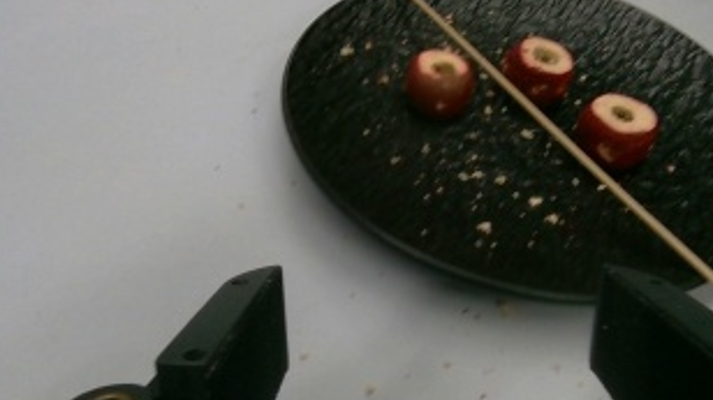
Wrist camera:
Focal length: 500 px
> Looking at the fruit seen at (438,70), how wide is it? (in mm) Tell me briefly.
Around 28 mm across.
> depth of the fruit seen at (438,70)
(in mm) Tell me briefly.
Depth: 218 mm.
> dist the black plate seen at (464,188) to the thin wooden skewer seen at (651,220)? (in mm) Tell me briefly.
~71 mm
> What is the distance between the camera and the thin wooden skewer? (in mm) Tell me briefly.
I'd estimate 187 mm.
